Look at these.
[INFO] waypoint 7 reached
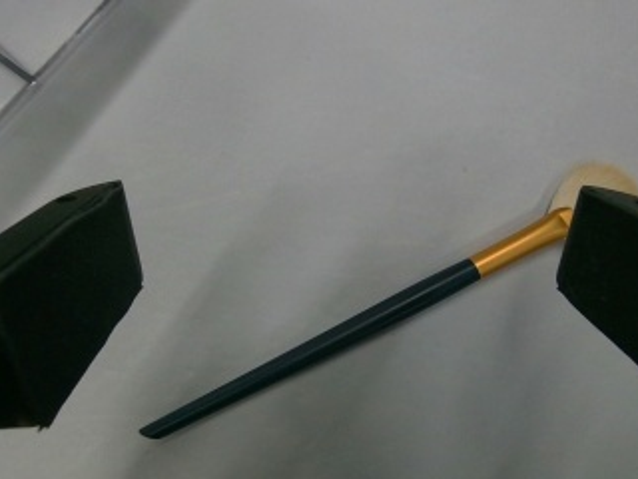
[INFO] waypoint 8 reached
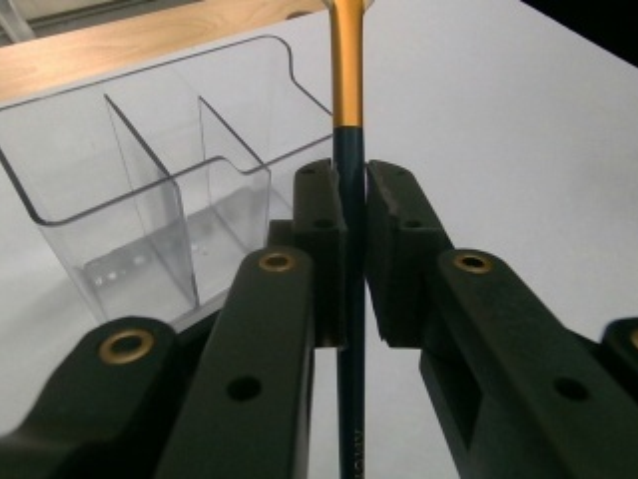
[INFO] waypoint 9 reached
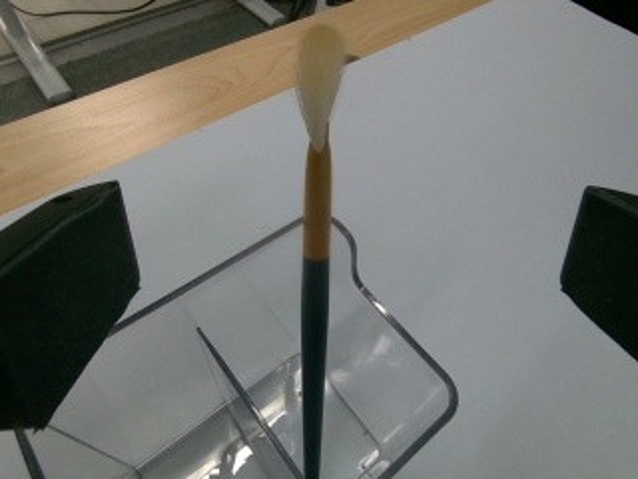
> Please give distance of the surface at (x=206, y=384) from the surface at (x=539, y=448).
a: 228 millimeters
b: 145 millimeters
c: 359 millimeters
b
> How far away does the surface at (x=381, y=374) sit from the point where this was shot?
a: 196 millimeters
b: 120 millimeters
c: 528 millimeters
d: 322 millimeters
a
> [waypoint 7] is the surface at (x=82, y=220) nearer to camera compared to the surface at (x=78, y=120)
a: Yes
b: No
a
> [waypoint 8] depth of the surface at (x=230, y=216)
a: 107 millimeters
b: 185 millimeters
b
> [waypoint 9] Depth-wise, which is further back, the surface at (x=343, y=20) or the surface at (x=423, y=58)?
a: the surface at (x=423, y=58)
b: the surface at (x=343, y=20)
b
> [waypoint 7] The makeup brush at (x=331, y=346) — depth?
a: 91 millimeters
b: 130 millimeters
b
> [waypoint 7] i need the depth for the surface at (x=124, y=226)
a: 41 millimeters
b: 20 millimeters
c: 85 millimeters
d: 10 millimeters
c
